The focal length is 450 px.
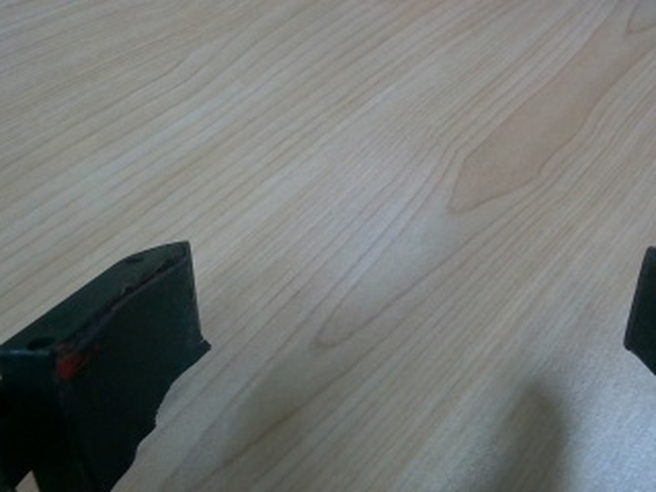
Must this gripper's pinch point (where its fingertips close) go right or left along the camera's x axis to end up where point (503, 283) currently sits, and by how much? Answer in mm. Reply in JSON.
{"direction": "right", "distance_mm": 29}

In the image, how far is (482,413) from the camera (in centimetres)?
10.5

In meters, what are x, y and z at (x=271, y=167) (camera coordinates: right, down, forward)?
(-0.019, -0.027, 0.154)

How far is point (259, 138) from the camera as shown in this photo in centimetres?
16.3

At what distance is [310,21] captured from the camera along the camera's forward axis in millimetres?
199

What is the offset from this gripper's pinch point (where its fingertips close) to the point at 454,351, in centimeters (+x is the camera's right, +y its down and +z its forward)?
(1.2, 2.0, 0.2)

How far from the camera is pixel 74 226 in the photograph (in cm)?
14.8

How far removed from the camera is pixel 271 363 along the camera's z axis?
0.12 metres

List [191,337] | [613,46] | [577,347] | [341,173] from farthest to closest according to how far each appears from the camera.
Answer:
1. [613,46]
2. [341,173]
3. [577,347]
4. [191,337]

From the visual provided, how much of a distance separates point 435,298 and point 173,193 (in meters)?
0.09

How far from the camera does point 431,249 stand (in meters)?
0.13

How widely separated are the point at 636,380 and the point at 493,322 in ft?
0.12

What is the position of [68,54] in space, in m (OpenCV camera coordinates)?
(-0.109, -0.081, 0.199)

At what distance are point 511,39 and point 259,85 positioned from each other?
0.11 m

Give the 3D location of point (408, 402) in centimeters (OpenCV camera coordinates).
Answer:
(2.0, 3.9, 10.8)

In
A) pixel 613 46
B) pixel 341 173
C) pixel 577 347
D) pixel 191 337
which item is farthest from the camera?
pixel 613 46

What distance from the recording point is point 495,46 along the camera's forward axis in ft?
0.59

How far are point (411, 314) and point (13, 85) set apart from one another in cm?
18.4

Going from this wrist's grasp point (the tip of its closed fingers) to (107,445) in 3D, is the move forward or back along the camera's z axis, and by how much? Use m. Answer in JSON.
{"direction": "back", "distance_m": 0.046}

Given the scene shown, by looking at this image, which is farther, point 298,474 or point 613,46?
point 613,46

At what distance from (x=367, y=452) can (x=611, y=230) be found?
97 millimetres

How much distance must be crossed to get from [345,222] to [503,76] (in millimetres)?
93

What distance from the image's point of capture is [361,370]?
11.4 centimetres

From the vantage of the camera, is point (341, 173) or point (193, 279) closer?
point (193, 279)

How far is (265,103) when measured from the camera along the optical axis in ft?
0.56

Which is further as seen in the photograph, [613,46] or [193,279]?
[613,46]

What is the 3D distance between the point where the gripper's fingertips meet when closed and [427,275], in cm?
1.7
